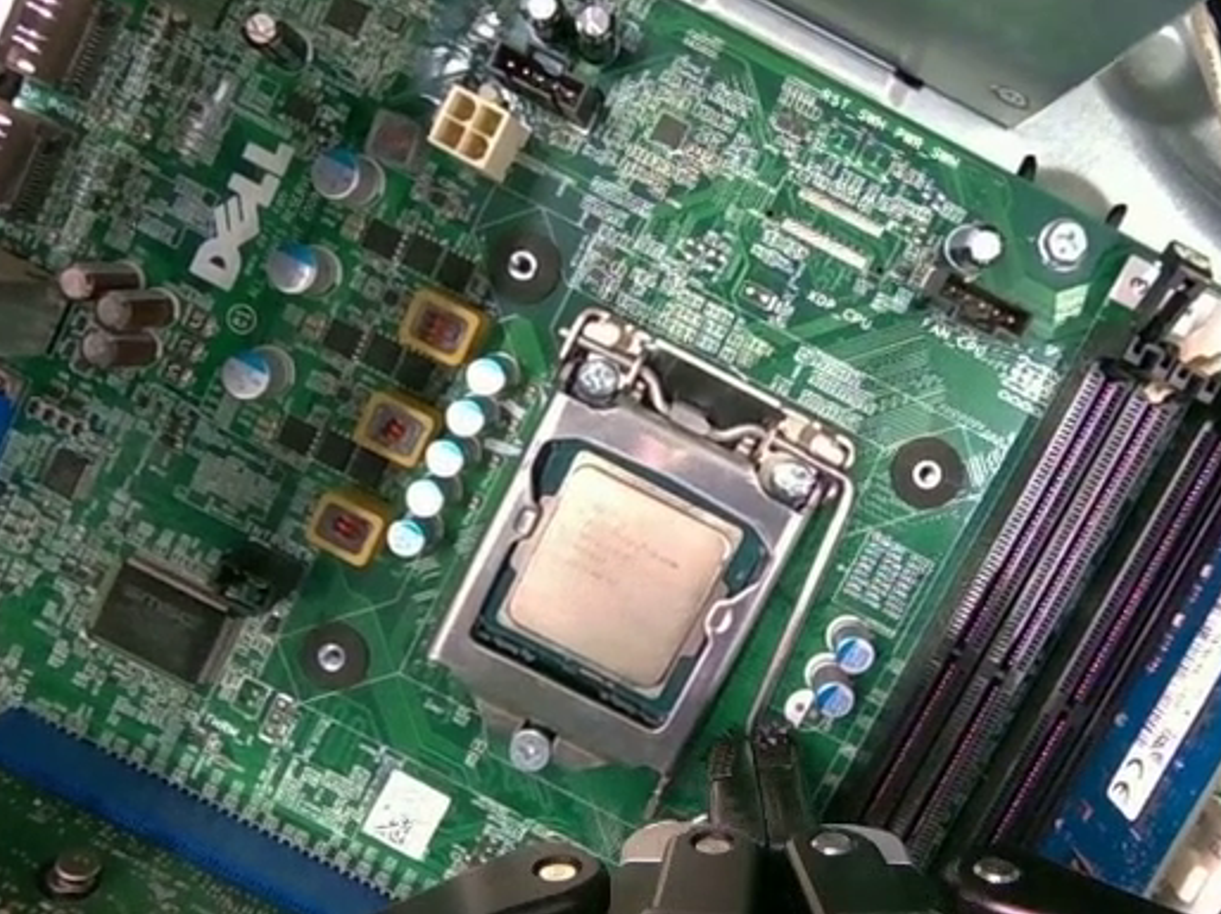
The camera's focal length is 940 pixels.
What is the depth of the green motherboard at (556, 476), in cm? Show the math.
Real size ≈ 16.7 cm
Edge pixels: (16, 206), (913, 654)
Size in the image = √((913 - 16)² + (654 - 206)²) = 1003 px
Distance = focal length × real size / size in the image = 940 × 16.7 / 1003 = 15.7 cm
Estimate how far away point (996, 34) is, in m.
0.129
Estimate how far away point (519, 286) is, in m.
0.155
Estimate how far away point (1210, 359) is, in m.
0.139
